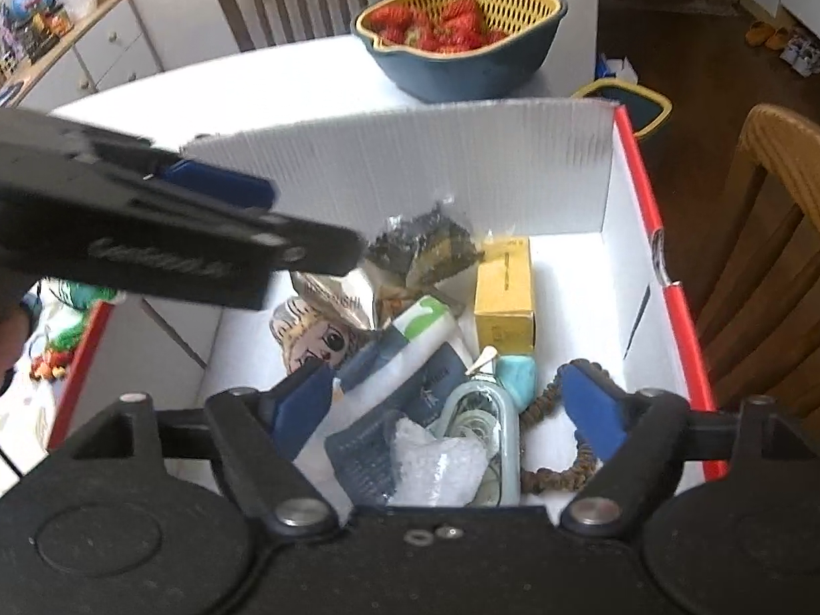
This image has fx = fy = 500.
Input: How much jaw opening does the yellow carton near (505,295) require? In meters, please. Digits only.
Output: 0.032
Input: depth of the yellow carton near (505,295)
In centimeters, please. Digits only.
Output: 25.9
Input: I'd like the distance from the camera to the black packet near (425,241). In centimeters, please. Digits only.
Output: 26.9
